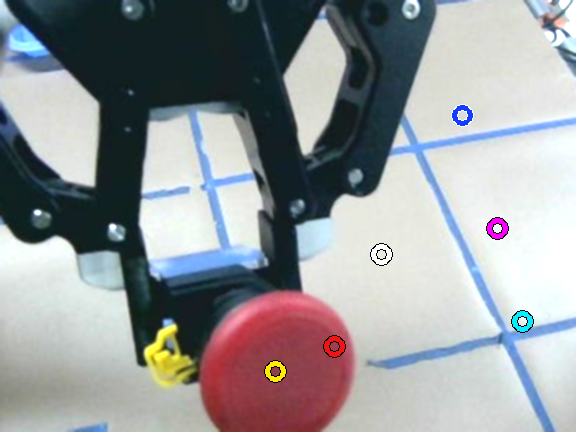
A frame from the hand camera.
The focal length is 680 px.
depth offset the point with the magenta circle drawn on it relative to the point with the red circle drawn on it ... 21.8 inches
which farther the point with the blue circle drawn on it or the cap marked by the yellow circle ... The point with the blue circle drawn on it
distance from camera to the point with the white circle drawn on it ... 27.3 inches
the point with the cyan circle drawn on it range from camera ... 25.7 inches
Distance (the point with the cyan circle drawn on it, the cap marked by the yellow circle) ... 21.6 inches
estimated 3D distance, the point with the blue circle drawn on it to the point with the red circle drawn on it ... 27.2 inches
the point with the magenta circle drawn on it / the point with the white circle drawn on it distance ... 5.2 inches
